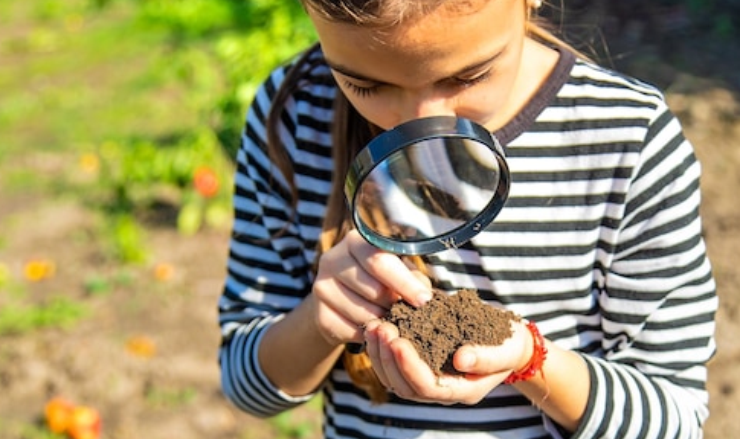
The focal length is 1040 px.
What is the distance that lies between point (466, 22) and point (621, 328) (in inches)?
25.3

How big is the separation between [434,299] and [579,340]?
44 cm

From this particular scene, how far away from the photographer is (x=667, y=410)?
6.14 feet

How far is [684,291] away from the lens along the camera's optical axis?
72.0 inches

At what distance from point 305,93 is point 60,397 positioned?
313cm

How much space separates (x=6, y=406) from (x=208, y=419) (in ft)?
3.11

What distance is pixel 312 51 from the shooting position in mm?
2006

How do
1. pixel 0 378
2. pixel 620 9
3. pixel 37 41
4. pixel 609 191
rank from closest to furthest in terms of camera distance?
pixel 609 191
pixel 0 378
pixel 620 9
pixel 37 41

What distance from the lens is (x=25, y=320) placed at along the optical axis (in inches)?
204

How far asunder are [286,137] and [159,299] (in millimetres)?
3425

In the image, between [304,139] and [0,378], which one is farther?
[0,378]

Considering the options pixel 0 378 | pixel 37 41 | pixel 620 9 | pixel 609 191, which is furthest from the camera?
pixel 37 41

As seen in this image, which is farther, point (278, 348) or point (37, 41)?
point (37, 41)

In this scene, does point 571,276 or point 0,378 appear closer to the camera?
point 571,276

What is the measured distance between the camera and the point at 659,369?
190cm

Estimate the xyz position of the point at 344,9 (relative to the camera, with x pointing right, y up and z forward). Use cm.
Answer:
(-4, 32, 158)

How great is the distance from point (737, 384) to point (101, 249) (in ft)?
11.1

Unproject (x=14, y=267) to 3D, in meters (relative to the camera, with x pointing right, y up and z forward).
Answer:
(-1.91, -0.26, 5.68)

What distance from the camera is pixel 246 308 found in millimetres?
2165

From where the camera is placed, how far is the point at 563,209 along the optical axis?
182 cm

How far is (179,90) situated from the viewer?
300 inches

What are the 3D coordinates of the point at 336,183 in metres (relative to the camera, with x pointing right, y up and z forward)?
(-0.06, 0.07, 1.91)

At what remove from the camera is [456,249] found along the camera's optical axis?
1.88 m
